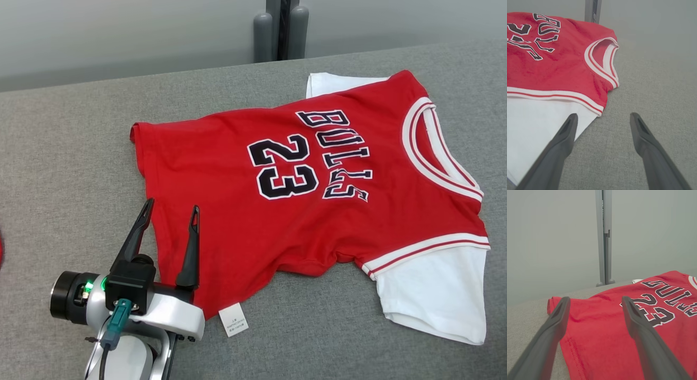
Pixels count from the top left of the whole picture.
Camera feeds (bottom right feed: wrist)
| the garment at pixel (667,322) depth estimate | 23 centimeters |
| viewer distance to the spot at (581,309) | 25 centimeters |
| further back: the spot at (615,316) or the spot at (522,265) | the spot at (522,265) |
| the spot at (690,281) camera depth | 35 centimeters |
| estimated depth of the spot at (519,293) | 57 centimeters |
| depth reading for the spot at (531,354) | 5 centimeters |
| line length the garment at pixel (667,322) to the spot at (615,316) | 9 centimeters |
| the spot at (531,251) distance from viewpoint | 52 centimeters |
